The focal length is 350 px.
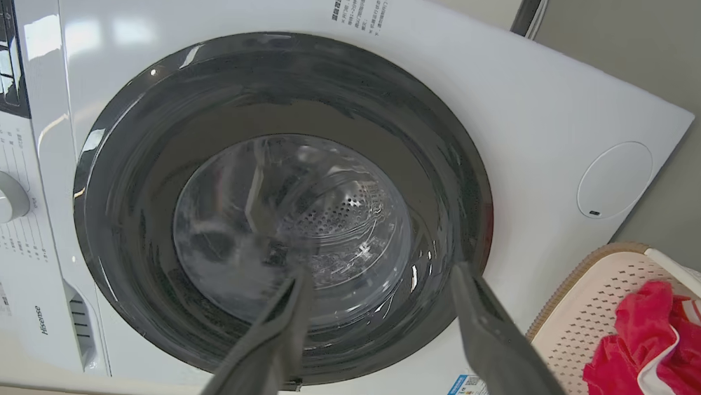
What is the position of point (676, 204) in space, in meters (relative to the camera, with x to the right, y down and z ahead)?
(0.463, 0.006, 0.444)

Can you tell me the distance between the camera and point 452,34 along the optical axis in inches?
15.23

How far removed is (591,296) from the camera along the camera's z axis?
395mm

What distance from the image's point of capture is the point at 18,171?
44.2cm

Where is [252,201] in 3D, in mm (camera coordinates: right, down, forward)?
(-133, 6, 482)

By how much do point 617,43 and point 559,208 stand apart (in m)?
0.390

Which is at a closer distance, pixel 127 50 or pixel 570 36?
pixel 127 50

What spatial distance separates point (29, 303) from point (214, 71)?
462 millimetres

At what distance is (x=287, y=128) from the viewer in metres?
0.406

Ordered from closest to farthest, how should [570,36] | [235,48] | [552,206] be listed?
[235,48]
[552,206]
[570,36]

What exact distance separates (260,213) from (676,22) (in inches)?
28.09

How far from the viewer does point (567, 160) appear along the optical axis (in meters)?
0.455

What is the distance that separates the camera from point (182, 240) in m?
0.472

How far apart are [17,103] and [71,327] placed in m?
0.329

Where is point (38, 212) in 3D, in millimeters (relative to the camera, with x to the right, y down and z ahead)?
(-398, 20, 460)

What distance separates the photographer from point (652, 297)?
0.345m

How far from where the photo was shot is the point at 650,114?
43.9 cm

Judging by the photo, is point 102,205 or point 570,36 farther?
point 570,36

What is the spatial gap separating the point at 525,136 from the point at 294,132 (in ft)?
0.954

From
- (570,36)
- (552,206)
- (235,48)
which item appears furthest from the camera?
(570,36)

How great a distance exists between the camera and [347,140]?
0.412 meters

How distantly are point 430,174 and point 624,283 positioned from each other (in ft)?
0.912
